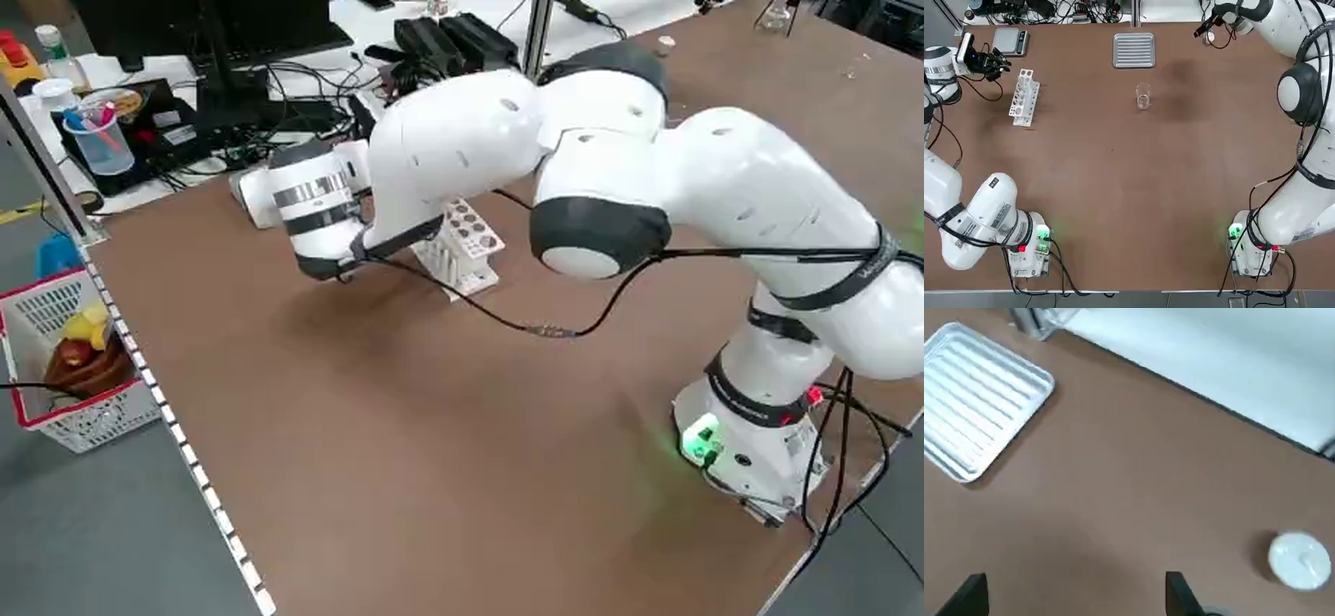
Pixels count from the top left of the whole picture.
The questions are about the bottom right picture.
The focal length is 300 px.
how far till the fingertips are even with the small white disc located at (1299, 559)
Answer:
12.0 centimeters
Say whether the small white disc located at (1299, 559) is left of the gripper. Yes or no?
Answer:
no
